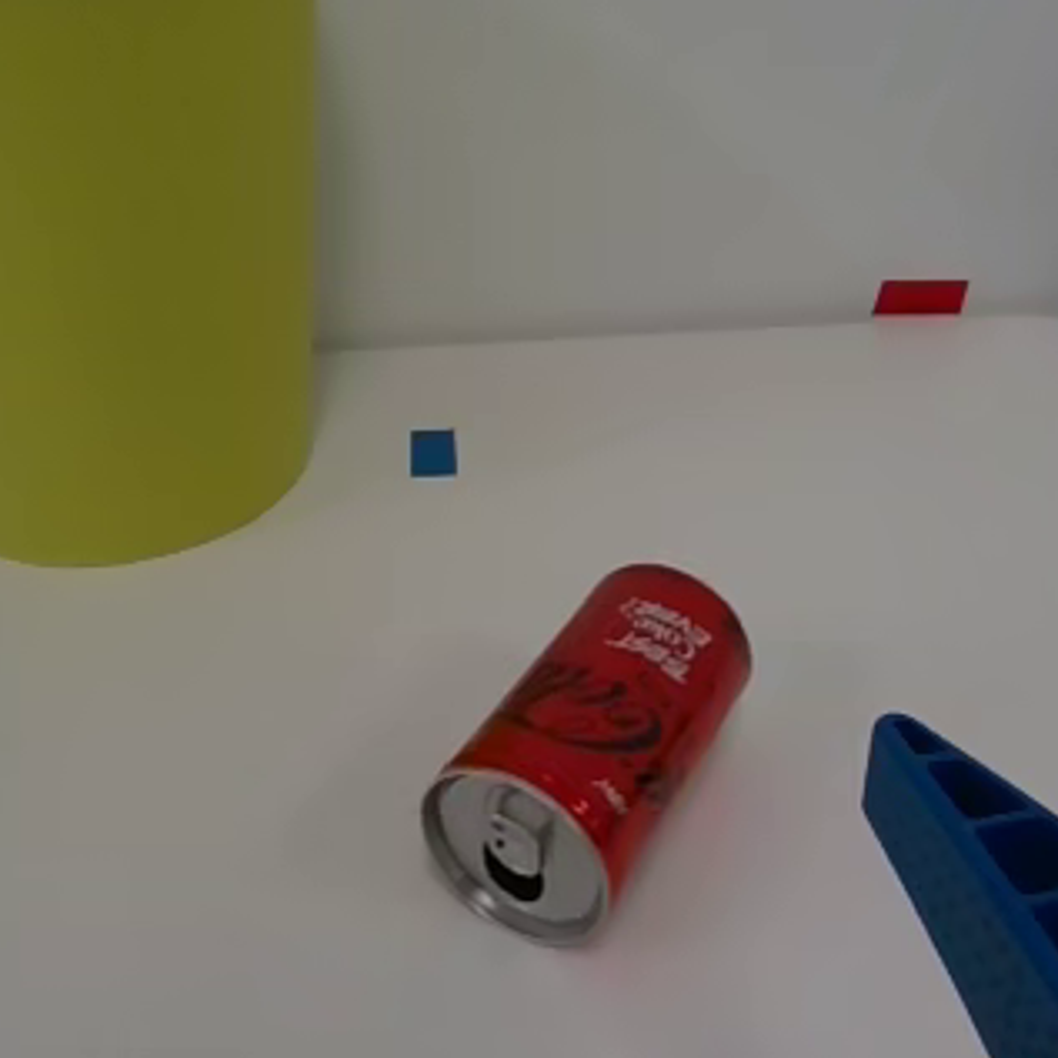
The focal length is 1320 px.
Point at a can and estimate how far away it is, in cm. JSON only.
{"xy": [562, 792], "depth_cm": 31.3}
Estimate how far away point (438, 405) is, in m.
0.593
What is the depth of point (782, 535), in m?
0.489
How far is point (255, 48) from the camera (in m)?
0.426
